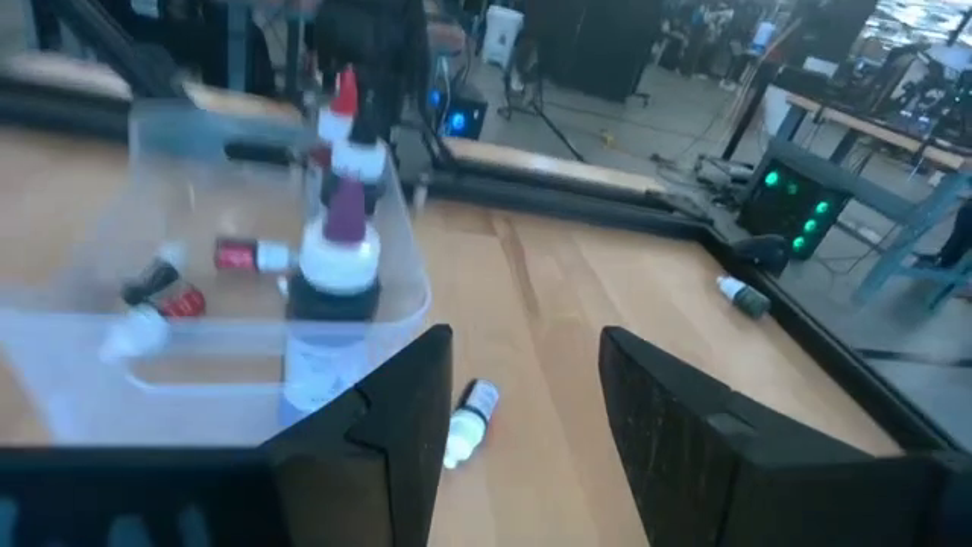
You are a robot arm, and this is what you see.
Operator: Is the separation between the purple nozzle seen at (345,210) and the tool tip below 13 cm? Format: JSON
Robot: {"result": true}
